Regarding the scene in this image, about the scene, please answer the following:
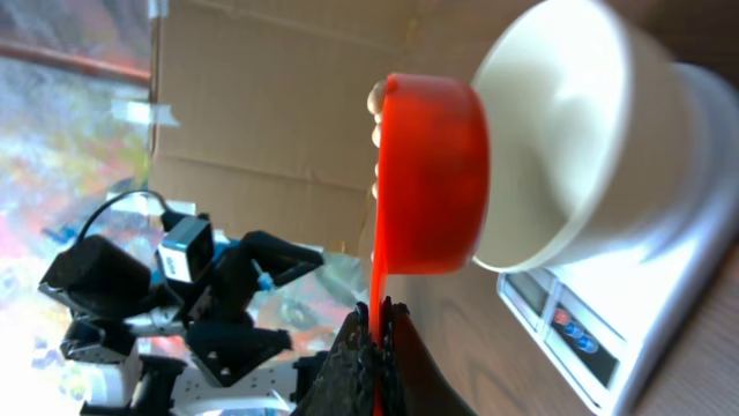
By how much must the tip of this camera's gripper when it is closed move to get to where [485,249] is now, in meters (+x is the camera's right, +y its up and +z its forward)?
(0.083, 0.005, 0.165)

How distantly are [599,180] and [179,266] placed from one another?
302 mm

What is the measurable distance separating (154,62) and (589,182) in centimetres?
98.3

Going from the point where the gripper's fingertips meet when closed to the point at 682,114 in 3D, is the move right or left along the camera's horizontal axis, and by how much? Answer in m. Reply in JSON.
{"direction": "right", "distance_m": 0.148}

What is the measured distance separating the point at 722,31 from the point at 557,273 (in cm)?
18.1

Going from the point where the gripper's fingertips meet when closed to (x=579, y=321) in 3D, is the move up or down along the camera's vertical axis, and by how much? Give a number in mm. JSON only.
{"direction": "down", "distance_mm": 47}

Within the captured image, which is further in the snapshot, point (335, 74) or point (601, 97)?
point (335, 74)

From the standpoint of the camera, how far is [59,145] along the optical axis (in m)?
0.957

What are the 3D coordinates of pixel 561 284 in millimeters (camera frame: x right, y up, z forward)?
(149, -60, 284)

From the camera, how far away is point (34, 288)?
3.565ft

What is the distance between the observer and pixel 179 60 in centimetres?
90.2

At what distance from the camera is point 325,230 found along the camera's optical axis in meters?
1.114

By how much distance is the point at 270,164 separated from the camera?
1019 millimetres

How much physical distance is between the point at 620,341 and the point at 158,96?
1.032 metres

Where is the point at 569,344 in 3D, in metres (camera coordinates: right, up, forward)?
(0.149, -0.101, 0.271)

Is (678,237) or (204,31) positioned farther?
(204,31)

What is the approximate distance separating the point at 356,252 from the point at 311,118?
426mm

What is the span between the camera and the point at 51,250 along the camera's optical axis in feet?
3.458

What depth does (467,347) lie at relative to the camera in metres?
0.441

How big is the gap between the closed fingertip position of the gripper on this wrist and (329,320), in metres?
1.205

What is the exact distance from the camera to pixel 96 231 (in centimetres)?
105.5

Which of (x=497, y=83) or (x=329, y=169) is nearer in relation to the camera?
(x=497, y=83)

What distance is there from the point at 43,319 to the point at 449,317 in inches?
50.65

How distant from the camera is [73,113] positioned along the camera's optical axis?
0.932 m

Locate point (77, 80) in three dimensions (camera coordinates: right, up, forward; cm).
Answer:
(-70.3, 30.7, 90.5)

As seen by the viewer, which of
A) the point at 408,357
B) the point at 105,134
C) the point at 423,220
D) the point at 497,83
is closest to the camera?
the point at 408,357

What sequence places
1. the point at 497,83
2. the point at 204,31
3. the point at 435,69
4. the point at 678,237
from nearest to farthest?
the point at 678,237 → the point at 497,83 → the point at 435,69 → the point at 204,31
